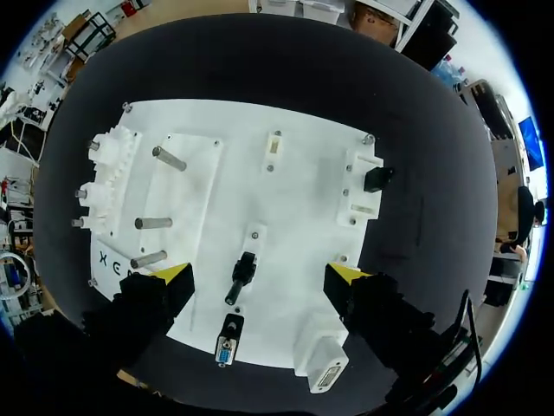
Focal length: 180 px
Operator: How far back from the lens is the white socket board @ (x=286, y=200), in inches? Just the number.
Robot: 5.8
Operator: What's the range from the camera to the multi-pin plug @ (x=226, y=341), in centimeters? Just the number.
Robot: 9.9
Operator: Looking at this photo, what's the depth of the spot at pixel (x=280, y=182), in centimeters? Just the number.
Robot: 14.9
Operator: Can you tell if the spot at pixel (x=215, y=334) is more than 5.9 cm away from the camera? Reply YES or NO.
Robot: YES
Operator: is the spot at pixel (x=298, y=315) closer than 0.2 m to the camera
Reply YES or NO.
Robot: YES
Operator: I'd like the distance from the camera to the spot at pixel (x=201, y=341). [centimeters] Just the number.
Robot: 13.9
